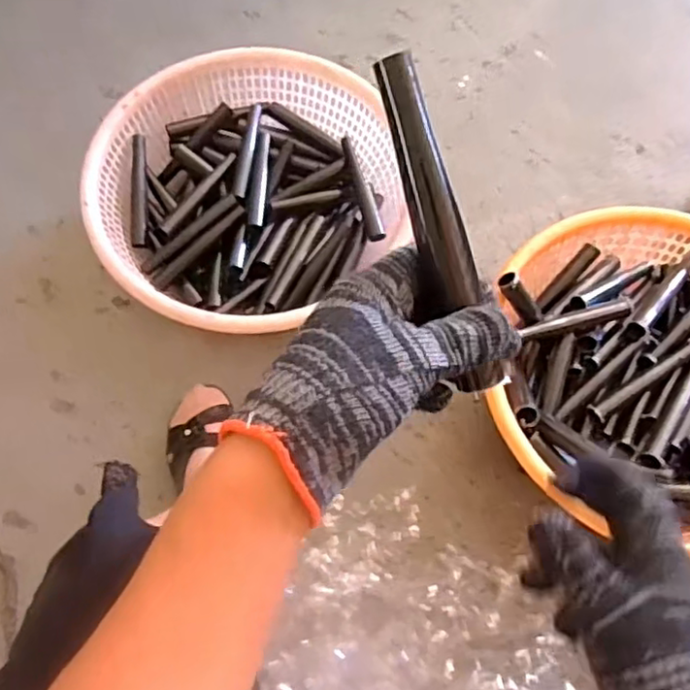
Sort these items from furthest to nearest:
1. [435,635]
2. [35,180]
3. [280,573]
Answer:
[35,180]
[435,635]
[280,573]

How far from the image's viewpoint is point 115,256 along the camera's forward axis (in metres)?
0.727

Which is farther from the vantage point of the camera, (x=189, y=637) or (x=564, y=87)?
(x=564, y=87)

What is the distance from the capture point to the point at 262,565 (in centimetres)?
24.2

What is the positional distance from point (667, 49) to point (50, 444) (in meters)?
1.116

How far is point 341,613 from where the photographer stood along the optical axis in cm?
67.2

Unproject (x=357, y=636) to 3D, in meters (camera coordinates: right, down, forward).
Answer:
(0.012, 0.307, 0.664)

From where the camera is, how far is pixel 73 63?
95.0cm

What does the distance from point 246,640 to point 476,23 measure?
1087 millimetres

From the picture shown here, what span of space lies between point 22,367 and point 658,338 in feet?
2.581

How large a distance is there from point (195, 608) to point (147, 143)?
2.457 ft

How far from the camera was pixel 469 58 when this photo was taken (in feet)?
3.463

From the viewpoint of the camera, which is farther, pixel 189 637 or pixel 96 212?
pixel 96 212

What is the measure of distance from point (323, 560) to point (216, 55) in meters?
0.658

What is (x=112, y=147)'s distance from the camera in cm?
80.3

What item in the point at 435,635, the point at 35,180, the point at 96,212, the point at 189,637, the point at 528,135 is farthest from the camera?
the point at 528,135

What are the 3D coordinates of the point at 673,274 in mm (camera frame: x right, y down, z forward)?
(410, -88, 828)

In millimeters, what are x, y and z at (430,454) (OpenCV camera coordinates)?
(102, 135, 782)

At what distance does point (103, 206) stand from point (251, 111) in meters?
0.243

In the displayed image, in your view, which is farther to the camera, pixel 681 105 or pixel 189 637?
pixel 681 105

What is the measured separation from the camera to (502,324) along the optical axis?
27.8cm

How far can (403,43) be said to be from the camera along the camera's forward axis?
1060 millimetres

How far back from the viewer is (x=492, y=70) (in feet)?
3.430
